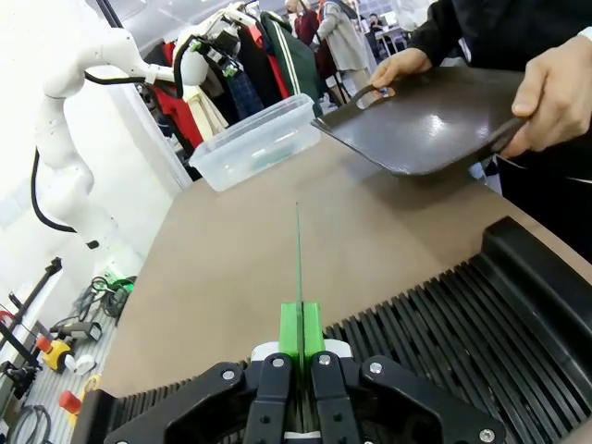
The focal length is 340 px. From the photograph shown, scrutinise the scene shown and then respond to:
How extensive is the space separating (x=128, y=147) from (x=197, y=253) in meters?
1.560

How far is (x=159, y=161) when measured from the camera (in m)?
2.037

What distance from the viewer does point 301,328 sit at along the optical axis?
0.132m

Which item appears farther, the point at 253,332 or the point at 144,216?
the point at 144,216

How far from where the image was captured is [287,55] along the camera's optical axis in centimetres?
163.8

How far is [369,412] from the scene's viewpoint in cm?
9.8

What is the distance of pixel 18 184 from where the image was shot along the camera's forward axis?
1324 mm

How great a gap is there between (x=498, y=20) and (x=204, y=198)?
74.0cm

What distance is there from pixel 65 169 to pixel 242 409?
0.965 meters

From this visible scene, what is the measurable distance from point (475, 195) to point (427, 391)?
0.351m

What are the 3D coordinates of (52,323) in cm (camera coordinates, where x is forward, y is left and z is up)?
(99.8, 93.3, -36.0)

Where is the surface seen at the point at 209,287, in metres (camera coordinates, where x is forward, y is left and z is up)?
(0.469, 0.126, -0.084)

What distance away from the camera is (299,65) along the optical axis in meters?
1.697

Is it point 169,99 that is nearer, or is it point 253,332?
point 253,332

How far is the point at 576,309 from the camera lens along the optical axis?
0.158 meters

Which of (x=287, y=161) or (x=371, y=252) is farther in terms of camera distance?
(x=287, y=161)

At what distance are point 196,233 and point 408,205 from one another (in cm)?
42.5

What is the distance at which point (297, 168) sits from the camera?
70.3cm

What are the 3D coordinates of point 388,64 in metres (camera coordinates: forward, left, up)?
(0.564, -0.174, 0.313)

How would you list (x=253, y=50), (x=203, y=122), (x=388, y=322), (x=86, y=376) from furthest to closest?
(x=203, y=122), (x=253, y=50), (x=86, y=376), (x=388, y=322)

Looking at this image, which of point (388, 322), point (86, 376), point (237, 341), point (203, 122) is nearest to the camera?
point (388, 322)

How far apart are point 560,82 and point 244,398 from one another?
0.337 metres

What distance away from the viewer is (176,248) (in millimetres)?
644
